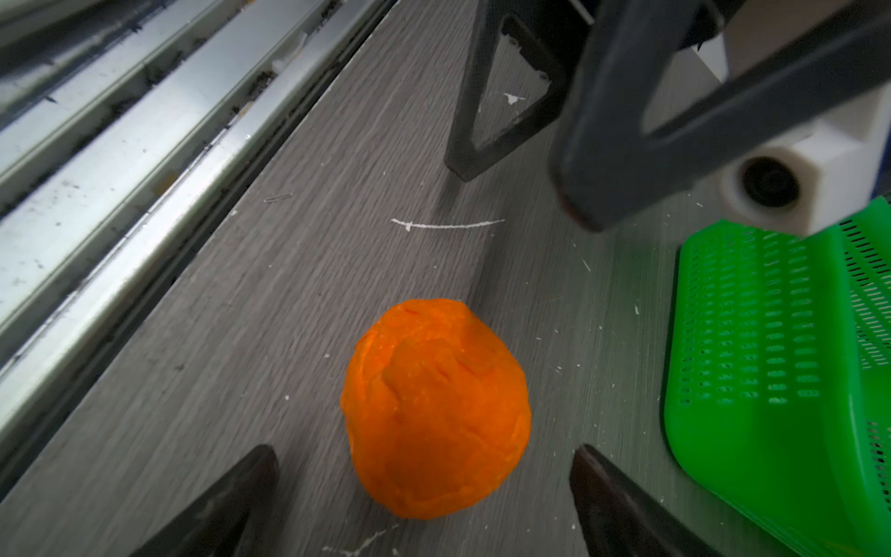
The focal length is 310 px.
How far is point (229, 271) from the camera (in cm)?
13.3
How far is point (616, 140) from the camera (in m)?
0.052
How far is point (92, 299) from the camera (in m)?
0.112
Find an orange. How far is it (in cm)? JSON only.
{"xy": [434, 399], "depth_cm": 9.0}
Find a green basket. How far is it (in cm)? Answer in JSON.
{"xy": [778, 387], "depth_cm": 16.6}
